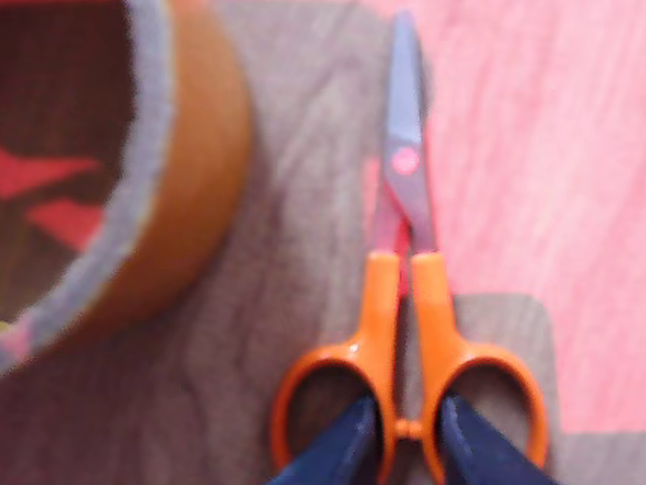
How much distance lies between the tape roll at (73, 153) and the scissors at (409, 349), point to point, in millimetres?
Roughly 77 millimetres.
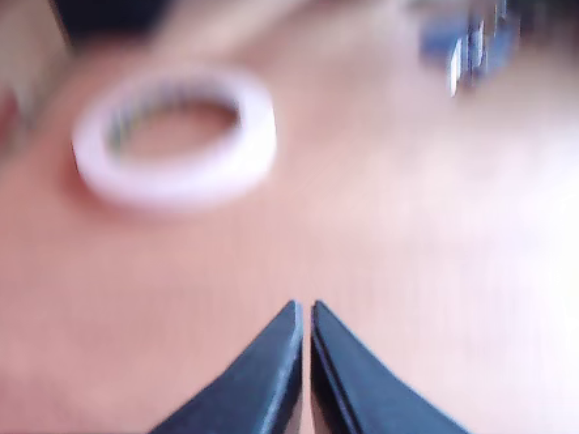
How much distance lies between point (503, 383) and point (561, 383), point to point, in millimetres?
Roughly 20 millimetres.
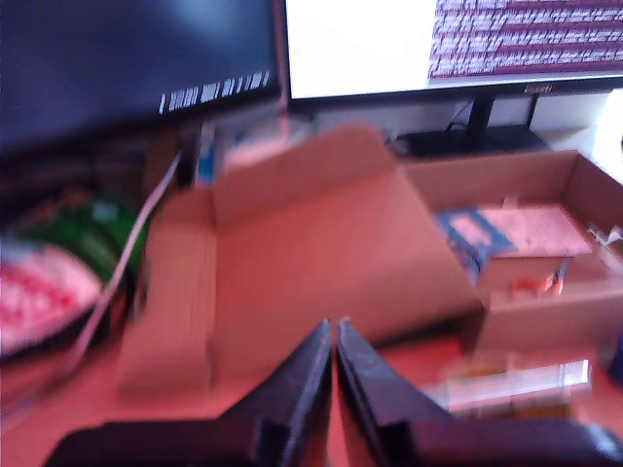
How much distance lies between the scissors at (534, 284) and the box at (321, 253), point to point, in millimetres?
Roughly 201 millimetres.
